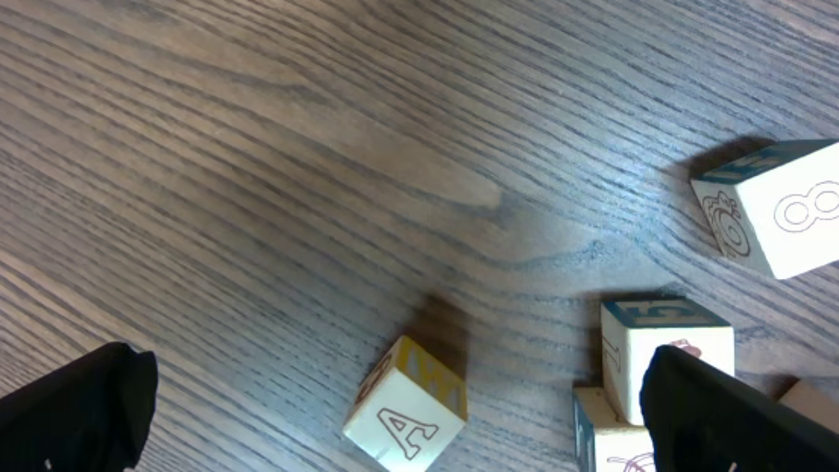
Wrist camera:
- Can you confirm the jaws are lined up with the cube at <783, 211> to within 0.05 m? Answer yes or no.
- no
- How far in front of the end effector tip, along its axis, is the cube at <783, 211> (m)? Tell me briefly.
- I'd say 0.051 m.
